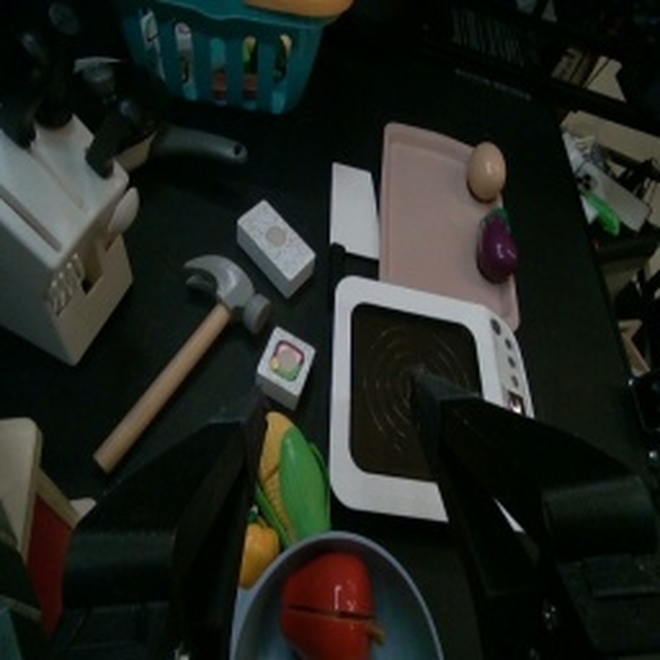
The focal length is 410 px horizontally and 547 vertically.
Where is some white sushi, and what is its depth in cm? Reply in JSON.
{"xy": [277, 246], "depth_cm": 36.4}
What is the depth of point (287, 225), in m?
0.376
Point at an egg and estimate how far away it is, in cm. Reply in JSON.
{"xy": [485, 171], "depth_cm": 45.8}
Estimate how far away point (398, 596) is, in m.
0.237
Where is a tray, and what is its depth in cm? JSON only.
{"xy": [413, 181], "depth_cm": 46.8}
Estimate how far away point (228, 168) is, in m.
0.414
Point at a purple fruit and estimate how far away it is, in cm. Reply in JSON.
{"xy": [498, 248], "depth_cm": 40.9}
